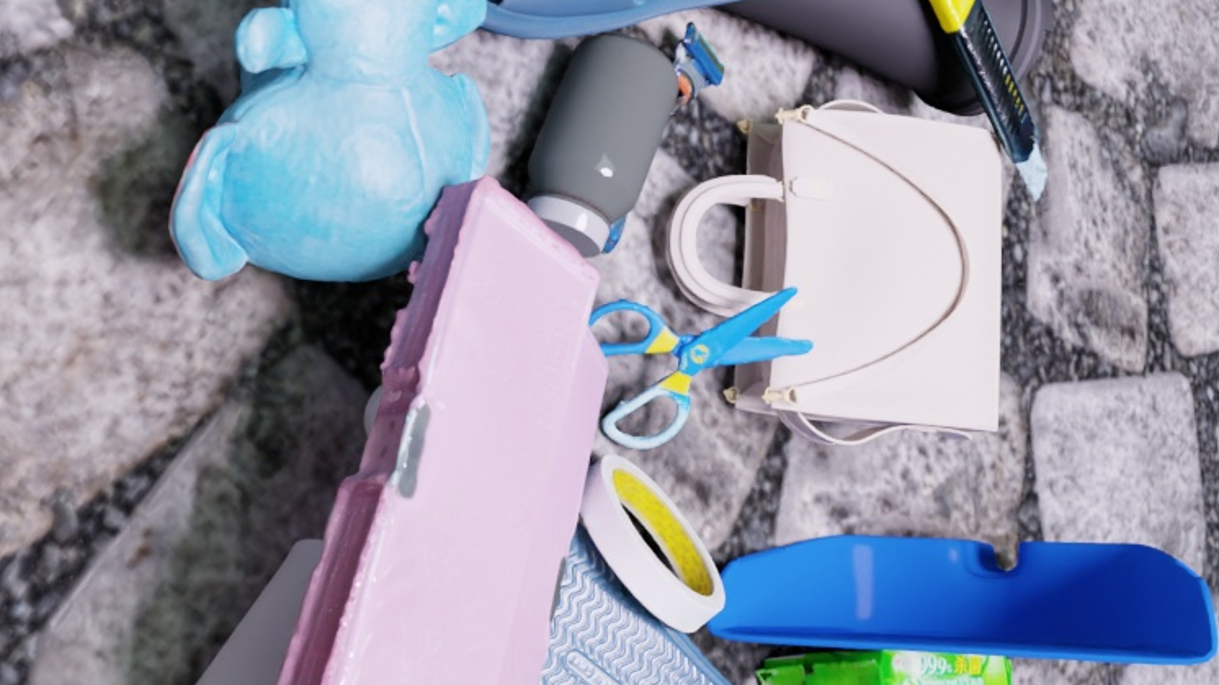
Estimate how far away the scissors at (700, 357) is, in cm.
78.2
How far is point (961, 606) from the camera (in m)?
0.812
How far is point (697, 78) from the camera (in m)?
0.808
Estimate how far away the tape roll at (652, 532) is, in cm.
74.3
